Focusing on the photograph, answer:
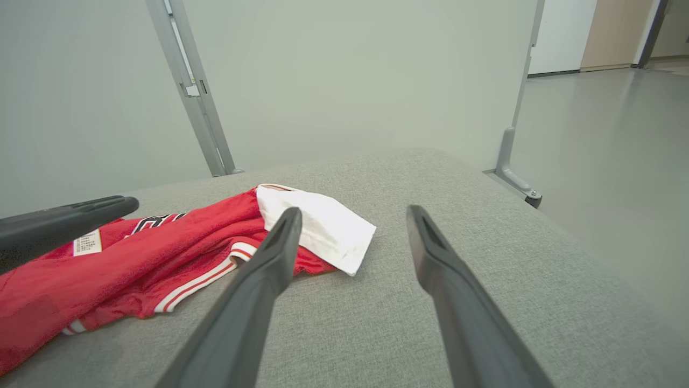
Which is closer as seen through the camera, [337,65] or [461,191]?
[461,191]

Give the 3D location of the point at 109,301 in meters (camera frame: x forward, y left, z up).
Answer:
(0.227, 0.207, -0.095)

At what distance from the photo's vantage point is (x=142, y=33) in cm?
60.7

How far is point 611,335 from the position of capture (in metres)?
0.194

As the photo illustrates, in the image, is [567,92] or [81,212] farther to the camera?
[567,92]

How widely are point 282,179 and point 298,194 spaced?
166 mm

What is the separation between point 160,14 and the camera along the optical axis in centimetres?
60.1

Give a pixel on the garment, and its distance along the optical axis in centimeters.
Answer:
[161, 259], 24.8 centimeters

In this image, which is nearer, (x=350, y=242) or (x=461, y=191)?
(x=350, y=242)

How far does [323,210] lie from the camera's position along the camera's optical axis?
0.270 metres

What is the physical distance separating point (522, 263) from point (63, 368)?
1.334 ft

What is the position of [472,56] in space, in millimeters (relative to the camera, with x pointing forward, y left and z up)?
(800, -395, 420)

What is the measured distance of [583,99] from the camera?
2.165 m

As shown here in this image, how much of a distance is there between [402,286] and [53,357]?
0.983 ft

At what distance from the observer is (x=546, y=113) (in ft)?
6.283

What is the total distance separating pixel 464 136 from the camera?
0.931 metres

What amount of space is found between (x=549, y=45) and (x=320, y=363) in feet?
13.258

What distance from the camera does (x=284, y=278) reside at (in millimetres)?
85
